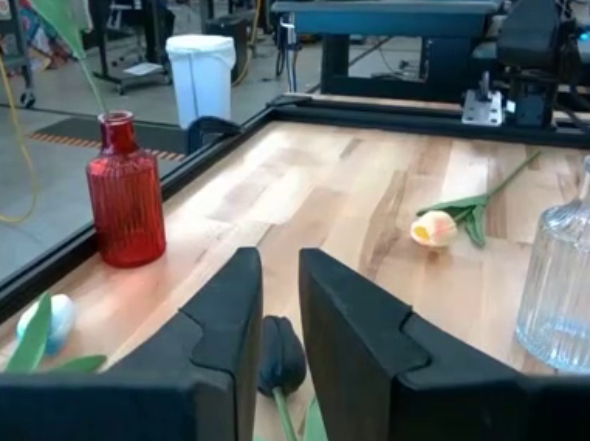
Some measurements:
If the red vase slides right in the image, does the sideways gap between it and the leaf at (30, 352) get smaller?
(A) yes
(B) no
B

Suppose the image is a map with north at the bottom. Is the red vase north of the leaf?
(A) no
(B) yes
A

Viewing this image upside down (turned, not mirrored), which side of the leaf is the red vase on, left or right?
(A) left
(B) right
A

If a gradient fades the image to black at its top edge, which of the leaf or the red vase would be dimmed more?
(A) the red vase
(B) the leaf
A

